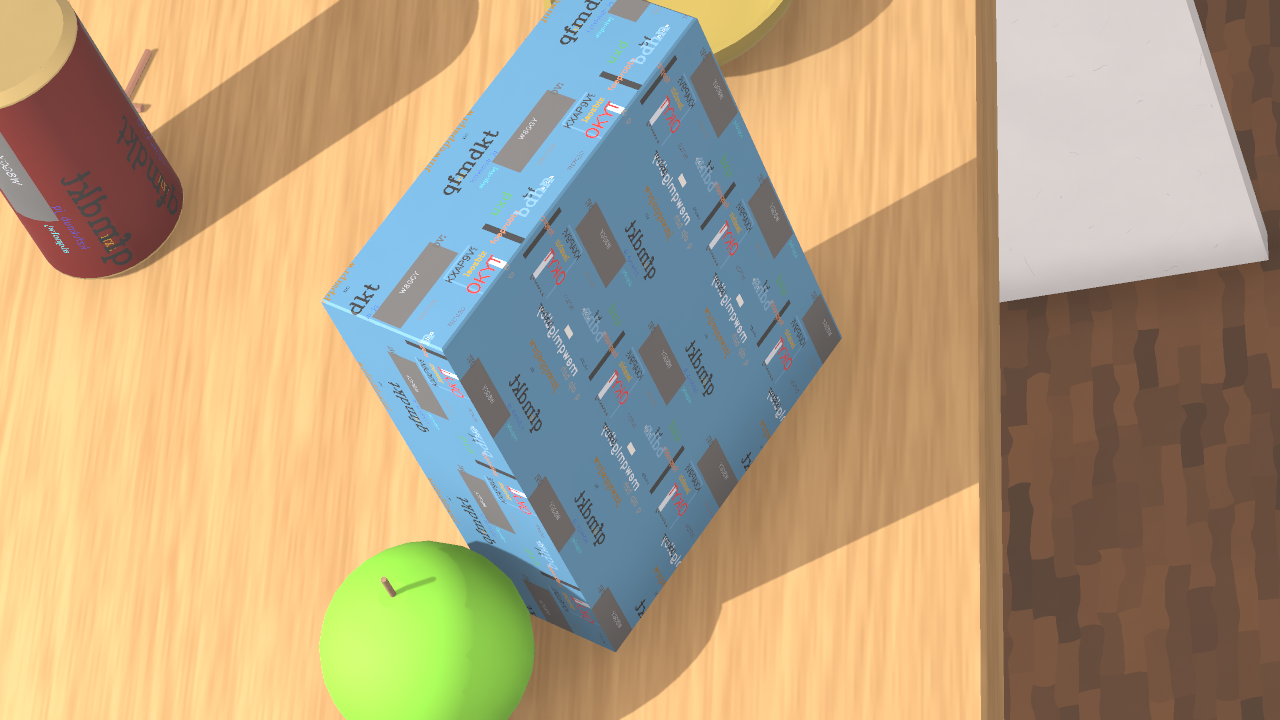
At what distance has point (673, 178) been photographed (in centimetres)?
155.3

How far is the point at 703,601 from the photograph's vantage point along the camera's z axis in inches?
63.96

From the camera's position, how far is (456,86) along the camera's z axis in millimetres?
1826

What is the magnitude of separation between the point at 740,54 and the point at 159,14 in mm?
296

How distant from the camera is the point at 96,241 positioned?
1798 mm

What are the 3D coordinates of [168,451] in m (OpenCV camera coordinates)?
(-0.192, 0.037, 1.753)

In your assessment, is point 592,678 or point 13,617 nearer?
point 592,678

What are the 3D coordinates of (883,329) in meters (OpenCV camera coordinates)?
(0.095, -0.012, 1.676)

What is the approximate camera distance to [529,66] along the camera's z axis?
154.3 cm

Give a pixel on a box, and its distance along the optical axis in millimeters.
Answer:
[589, 311], 1537 millimeters

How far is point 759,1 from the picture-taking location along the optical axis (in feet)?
5.889

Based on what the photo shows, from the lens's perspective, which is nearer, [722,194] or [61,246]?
[722,194]

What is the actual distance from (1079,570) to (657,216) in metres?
0.882

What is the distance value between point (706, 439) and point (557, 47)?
17.3 centimetres

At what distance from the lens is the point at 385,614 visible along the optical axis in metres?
1.573

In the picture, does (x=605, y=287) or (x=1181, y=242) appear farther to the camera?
(x=1181, y=242)

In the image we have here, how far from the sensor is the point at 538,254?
1502 millimetres

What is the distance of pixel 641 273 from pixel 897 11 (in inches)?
10.51
